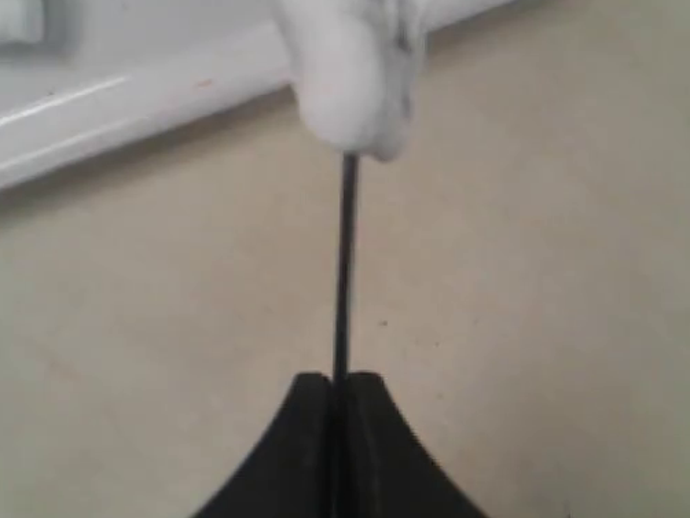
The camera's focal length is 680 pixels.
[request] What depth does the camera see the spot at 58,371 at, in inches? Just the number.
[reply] 8.1
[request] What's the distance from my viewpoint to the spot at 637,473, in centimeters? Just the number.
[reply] 23.1
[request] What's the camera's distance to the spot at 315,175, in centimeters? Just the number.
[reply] 20.4
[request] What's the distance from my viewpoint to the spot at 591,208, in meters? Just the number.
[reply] 0.215
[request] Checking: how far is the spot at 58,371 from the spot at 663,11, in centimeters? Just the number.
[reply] 21.3
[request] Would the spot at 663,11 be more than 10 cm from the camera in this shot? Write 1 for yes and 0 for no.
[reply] 1
